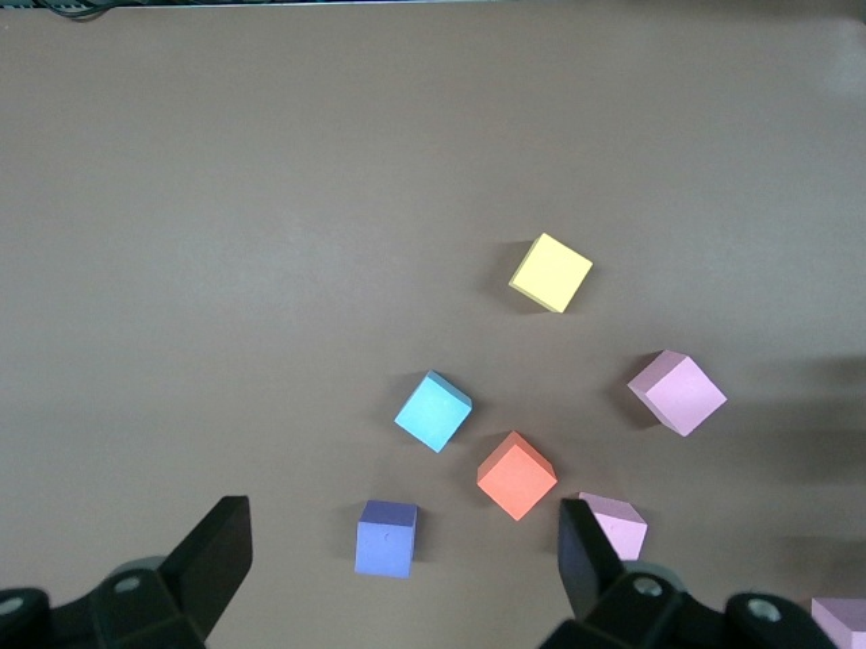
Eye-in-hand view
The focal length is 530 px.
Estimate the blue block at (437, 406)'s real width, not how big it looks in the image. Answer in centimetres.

5.9 cm

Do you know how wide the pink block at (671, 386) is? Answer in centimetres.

7.8 cm

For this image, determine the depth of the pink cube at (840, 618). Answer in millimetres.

574 mm

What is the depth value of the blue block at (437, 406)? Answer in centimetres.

56.0 cm

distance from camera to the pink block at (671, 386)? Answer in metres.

0.544 m

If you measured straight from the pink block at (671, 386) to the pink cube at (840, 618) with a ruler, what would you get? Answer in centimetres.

32.8 cm

